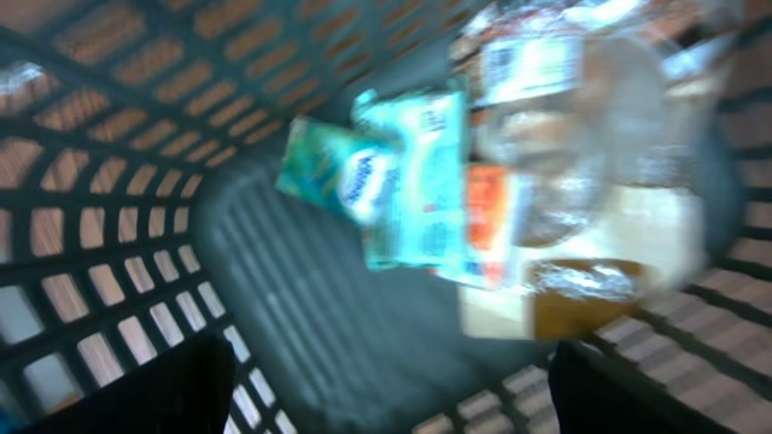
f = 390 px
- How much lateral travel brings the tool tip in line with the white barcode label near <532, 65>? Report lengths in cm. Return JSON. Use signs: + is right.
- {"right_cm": 8.9}
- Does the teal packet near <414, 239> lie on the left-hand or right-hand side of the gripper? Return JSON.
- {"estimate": "right"}
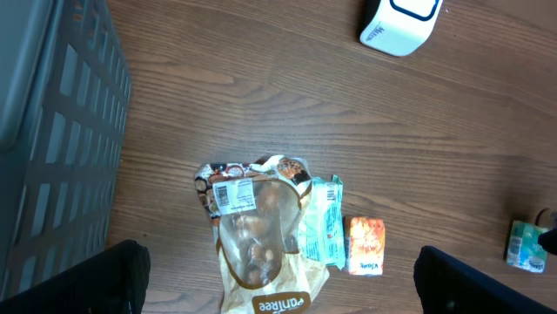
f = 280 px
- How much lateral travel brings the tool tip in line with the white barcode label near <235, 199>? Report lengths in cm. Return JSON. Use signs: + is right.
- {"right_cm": -5.4}
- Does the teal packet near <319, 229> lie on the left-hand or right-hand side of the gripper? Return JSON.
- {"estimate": "right"}
